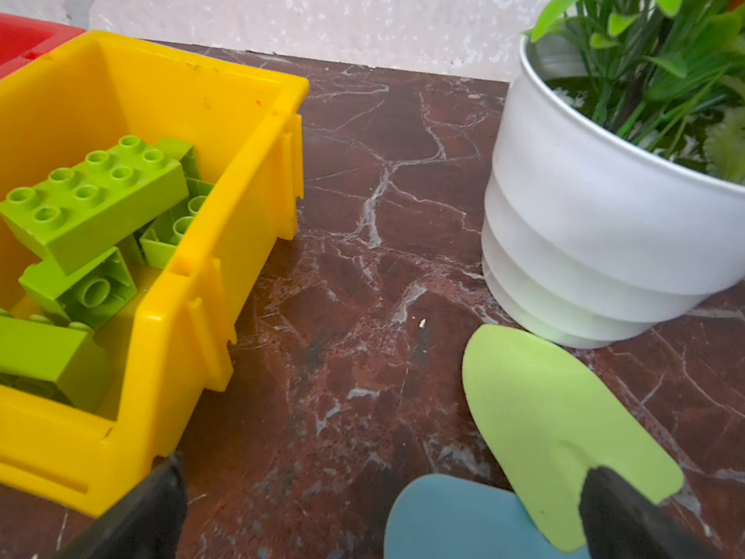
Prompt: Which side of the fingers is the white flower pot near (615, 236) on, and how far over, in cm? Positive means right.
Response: +8.8

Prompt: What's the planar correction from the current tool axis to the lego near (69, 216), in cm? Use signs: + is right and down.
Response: -11.8, -2.9

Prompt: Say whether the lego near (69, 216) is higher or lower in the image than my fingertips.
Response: higher

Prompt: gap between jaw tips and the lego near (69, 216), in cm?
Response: 14.9

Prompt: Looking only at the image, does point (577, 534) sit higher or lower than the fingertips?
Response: lower

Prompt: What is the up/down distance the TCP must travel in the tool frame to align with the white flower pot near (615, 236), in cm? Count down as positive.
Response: -2.8

